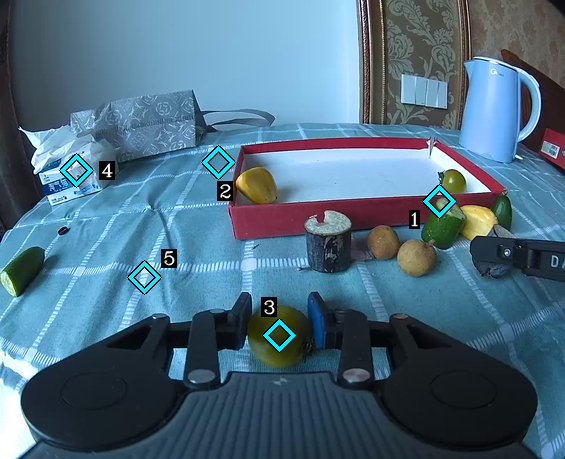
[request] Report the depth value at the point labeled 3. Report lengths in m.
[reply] approx. 0.116 m
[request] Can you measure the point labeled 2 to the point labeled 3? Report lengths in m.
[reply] approx. 0.349 m
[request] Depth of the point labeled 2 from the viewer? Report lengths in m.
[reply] approx. 0.408 m
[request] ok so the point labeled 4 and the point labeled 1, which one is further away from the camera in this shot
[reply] the point labeled 4
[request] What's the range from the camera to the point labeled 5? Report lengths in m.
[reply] approx. 0.201 m
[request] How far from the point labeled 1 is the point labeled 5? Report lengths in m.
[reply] approx. 0.268 m
